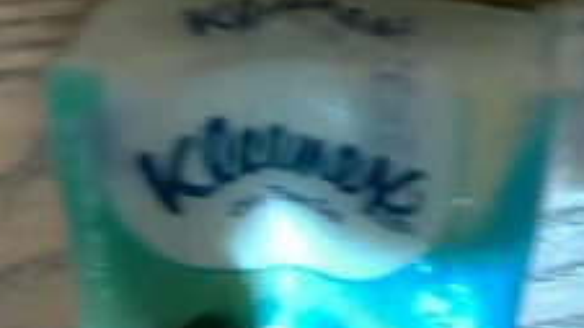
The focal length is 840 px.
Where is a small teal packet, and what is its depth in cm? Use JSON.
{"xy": [303, 130], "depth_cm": 8.3}
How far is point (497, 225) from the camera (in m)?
0.087
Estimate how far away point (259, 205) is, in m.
0.085
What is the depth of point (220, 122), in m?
0.084
